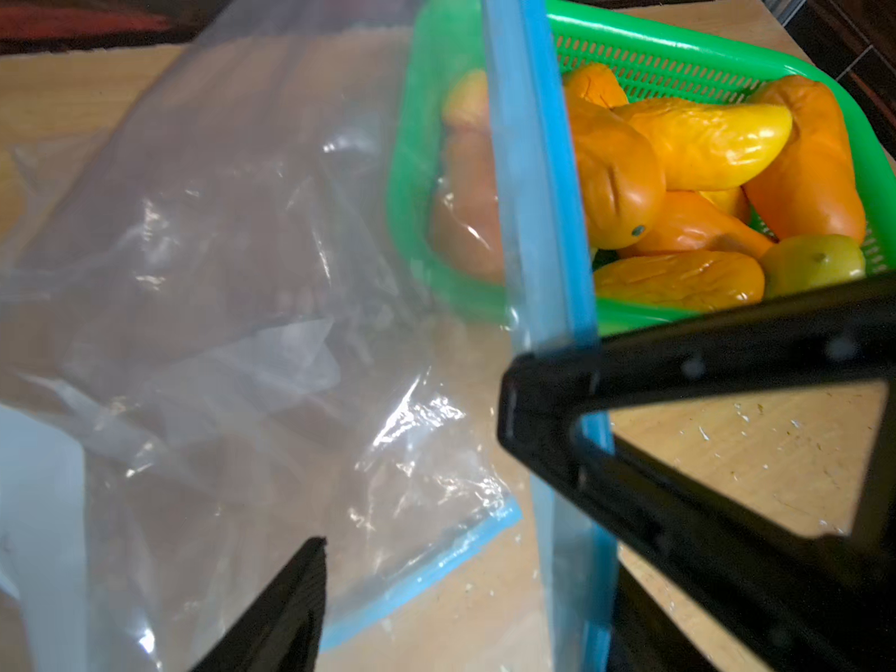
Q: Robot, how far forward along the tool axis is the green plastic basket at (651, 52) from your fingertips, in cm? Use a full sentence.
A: Along the tool axis, the green plastic basket at (651, 52) sits beyond the tool tip by 32.6 cm.
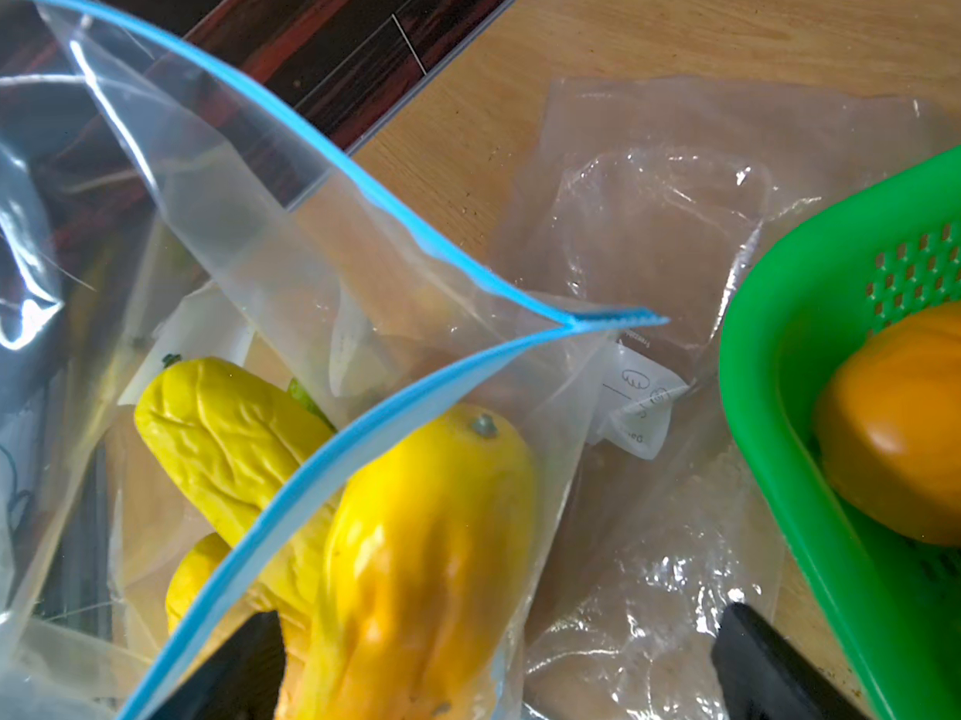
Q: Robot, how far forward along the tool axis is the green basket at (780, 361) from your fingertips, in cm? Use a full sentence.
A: Along the tool axis, the green basket at (780, 361) sits beyond the tool tip by 9.6 cm.
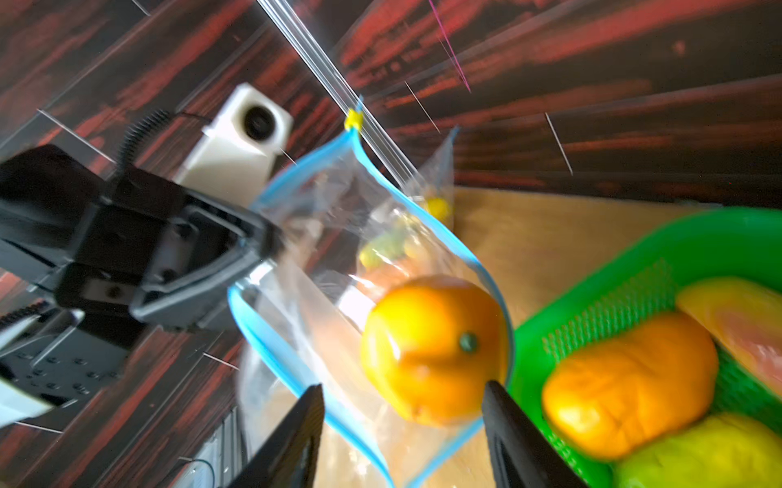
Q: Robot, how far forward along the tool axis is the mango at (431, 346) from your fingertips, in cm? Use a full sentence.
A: Along the tool axis, the mango at (431, 346) sits beyond the tool tip by 2.1 cm.
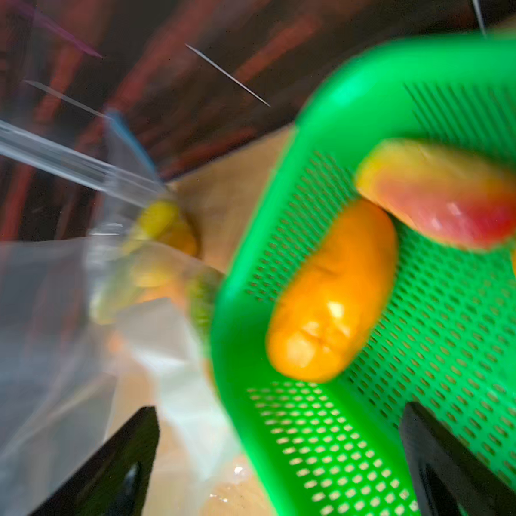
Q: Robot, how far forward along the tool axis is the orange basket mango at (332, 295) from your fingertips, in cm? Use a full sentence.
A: Along the tool axis, the orange basket mango at (332, 295) sits beyond the tool tip by 11.7 cm.
